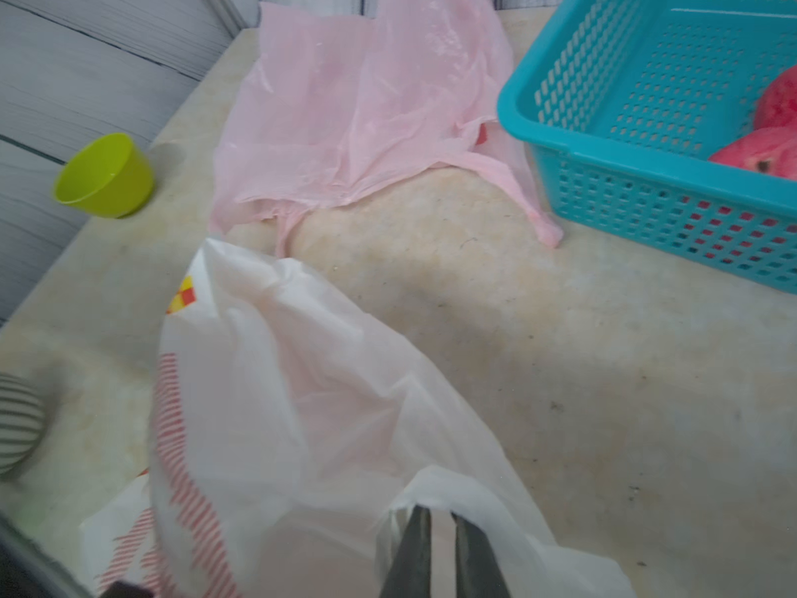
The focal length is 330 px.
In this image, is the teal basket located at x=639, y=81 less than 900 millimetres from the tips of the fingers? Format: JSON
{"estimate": true}
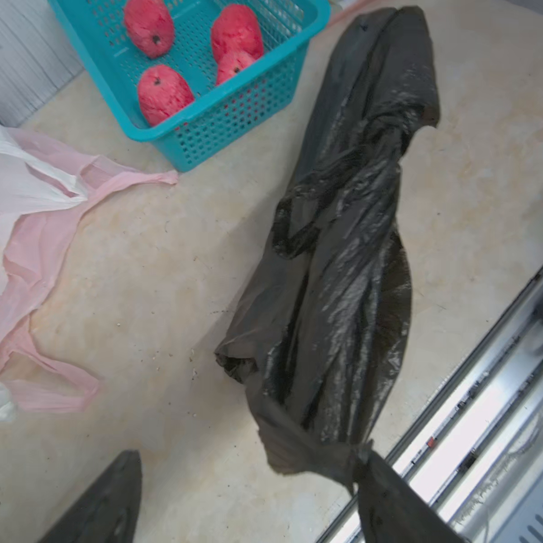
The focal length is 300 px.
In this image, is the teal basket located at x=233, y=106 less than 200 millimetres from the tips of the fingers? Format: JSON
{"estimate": false}
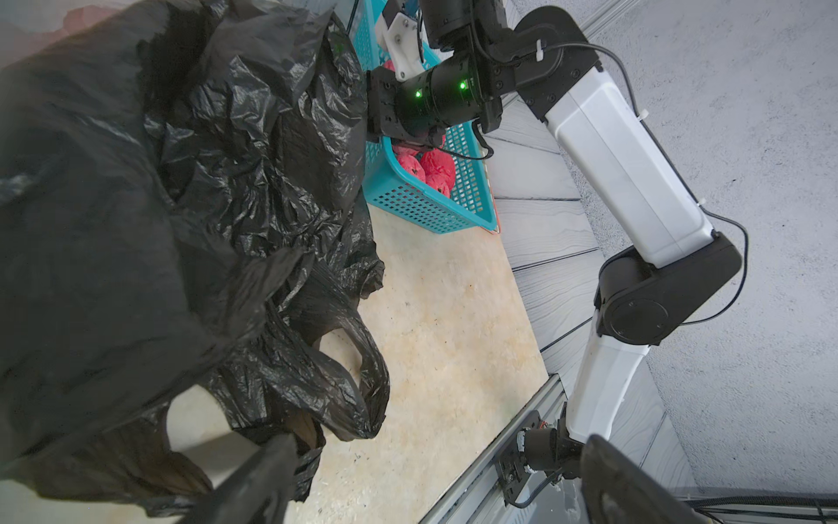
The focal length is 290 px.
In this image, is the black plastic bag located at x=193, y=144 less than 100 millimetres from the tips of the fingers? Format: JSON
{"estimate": false}
